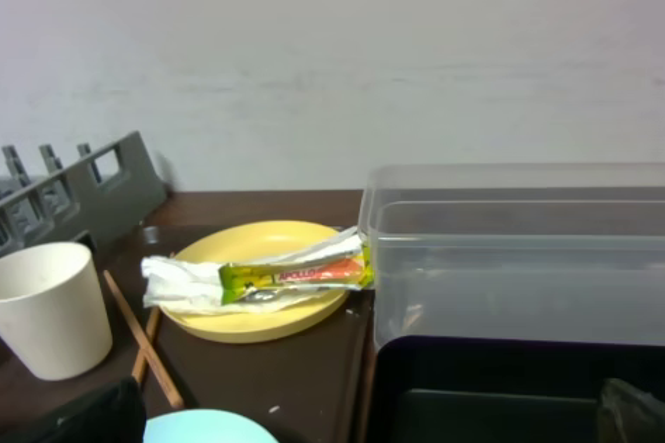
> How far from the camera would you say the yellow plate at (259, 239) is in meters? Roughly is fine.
It's about 0.49 metres away.
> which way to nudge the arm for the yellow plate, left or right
Left, no doubt.
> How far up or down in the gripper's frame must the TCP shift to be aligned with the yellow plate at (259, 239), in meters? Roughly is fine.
Move the gripper 0.12 metres down.
